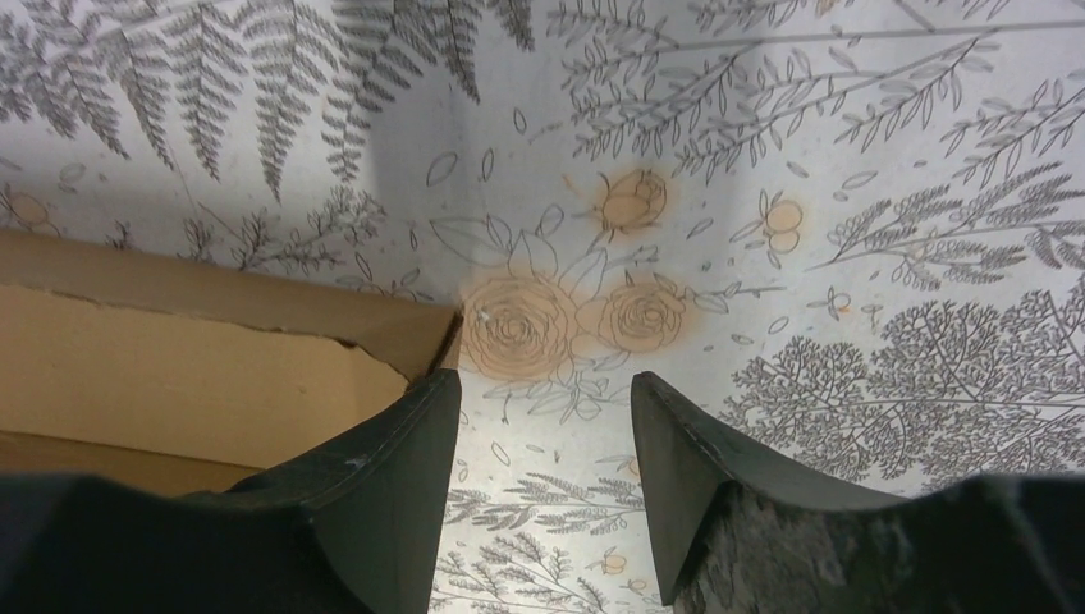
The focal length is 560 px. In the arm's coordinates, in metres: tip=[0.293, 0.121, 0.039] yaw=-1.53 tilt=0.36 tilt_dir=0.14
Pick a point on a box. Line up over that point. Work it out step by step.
Box: pixel (186, 367)
Where the gripper would land: (550, 313)
Gap right in the picture ≈ -0.131 m
Gap up in the picture ≈ -0.023 m
Picture right, in the arm's axes = (cos(yaw), sin(yaw)) = (cos(-1.53), sin(-1.53)) = (0.041, -0.999)
Picture up, in the arm's axes = (-sin(yaw), cos(yaw)) = (0.999, 0.041)
Move = gap right × picture right + gap up × picture up = -0.131 × (0.041, -0.999) + (-0.023) × (0.999, 0.041) = (-0.028, 0.130) m
Goal = tip + move = (0.293, 0.121) + (-0.028, 0.130) = (0.265, 0.251) m
Distance to move = √((-0.028)² + 0.130²) = 0.133 m
Lined up already (within 0.02 m)? 0.133 ≥ 0.02, so no
